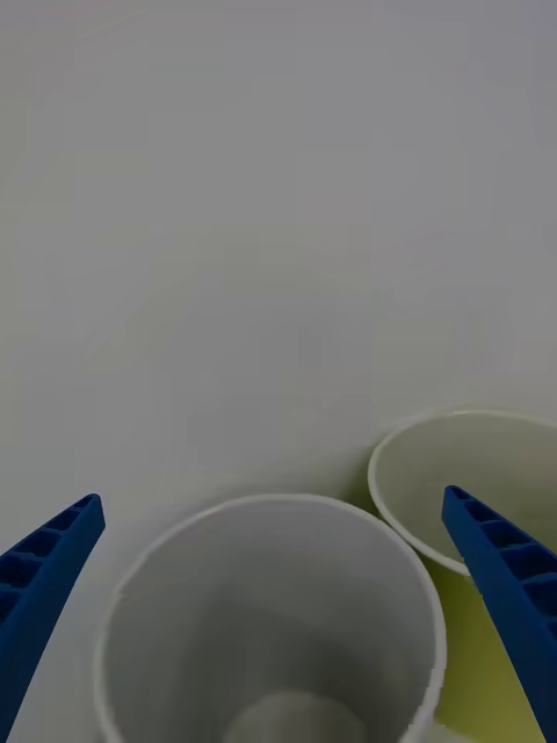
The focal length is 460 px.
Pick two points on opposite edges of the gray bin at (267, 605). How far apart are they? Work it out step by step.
Real size ≈ 20.5 cm
Edge pixels: (108, 618), (442, 618)
Size in pixels = 442 − 108 = 334 px
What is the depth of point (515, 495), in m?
0.444
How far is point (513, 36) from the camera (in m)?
0.359
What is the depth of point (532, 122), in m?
0.388
